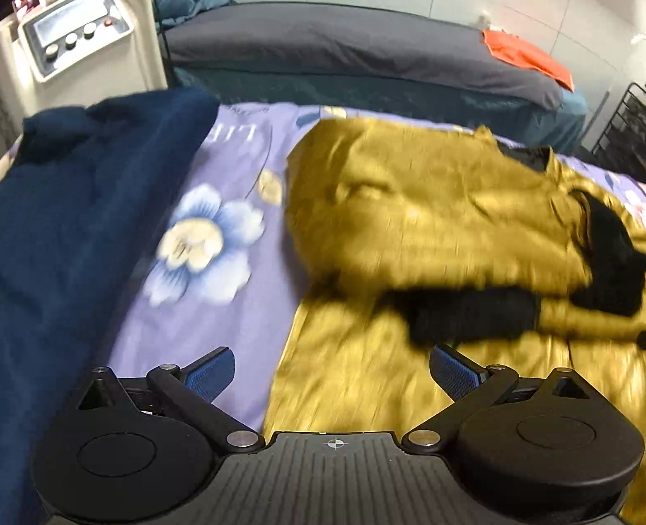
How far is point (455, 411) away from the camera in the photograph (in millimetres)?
70

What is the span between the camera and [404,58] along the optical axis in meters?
0.65

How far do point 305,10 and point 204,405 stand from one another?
4.292 ft

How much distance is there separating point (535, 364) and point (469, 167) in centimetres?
17.4

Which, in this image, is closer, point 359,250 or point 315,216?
point 359,250

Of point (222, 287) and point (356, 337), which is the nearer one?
point (356, 337)

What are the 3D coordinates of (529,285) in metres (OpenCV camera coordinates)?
(0.149, 0.016, 0.186)

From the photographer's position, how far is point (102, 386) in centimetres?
7.4

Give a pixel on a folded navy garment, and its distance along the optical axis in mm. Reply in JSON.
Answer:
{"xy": [72, 208], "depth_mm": 197}

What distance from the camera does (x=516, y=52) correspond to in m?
0.61

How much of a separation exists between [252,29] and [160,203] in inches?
33.43

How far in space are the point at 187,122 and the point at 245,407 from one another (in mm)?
255

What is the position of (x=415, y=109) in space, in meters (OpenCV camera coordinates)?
(0.252, -0.426, 0.753)

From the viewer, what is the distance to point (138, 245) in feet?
0.70

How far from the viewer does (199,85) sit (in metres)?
0.86

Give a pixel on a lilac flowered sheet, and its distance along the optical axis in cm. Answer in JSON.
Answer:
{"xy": [238, 167], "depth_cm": 32.7}

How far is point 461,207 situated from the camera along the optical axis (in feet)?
0.75

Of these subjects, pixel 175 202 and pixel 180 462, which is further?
pixel 175 202

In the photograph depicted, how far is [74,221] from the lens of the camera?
187 millimetres
